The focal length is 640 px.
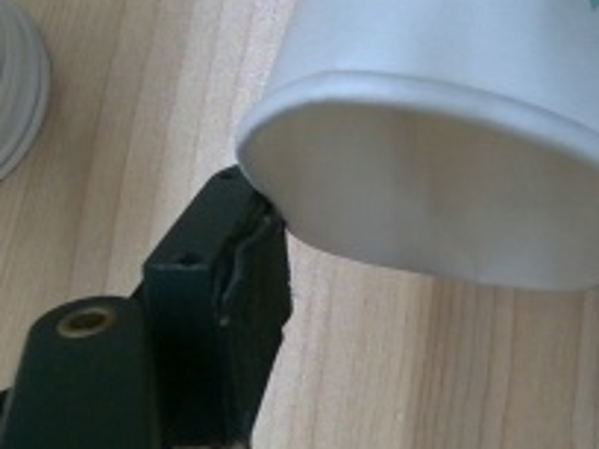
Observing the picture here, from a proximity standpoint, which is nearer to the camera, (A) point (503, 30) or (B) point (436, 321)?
(A) point (503, 30)

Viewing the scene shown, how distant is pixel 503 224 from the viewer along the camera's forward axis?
0.257ft

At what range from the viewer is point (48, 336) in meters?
0.075

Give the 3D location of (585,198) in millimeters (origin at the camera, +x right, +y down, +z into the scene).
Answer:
(32, -3, 67)

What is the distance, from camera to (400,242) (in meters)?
0.091

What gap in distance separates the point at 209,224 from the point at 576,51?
5.1 centimetres

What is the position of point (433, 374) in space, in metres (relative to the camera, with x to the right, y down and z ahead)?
(0.035, 0.039, 0.164)

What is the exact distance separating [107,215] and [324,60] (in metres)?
0.139

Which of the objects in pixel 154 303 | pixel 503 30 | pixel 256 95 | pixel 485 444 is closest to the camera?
pixel 503 30

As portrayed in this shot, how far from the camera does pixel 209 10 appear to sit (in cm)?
19.6

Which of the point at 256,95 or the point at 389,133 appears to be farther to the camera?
the point at 256,95

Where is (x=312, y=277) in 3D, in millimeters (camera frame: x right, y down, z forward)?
(4, 14, 175)

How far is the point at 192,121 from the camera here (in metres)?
0.191

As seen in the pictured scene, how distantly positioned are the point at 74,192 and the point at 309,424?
0.094 m

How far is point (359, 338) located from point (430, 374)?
21 millimetres

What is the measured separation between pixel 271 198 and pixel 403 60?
3.8 cm

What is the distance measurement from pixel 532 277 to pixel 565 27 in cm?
4.2

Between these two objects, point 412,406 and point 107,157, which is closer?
point 412,406

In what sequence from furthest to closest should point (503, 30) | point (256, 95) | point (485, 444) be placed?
point (256, 95)
point (485, 444)
point (503, 30)

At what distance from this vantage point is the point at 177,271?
0.077 m

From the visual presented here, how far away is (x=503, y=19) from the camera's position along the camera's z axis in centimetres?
5.8

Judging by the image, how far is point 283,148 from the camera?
0.252 feet

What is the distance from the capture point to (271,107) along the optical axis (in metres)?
0.070
